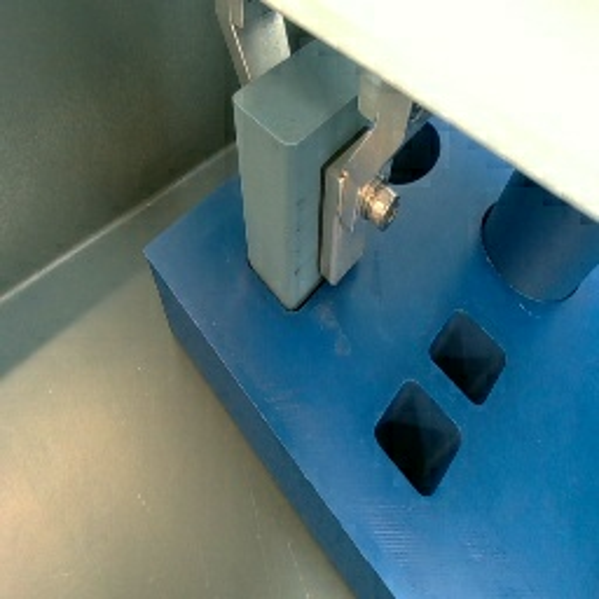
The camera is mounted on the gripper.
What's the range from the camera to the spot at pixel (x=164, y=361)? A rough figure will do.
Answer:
18 centimeters
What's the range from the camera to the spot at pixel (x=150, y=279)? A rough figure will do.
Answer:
20 centimeters
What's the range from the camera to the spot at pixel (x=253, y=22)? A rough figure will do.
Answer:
11 centimeters
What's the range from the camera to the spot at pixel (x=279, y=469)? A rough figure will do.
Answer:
13 centimeters
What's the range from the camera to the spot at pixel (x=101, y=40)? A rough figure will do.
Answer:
18 centimeters
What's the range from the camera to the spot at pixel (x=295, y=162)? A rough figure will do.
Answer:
10 centimeters
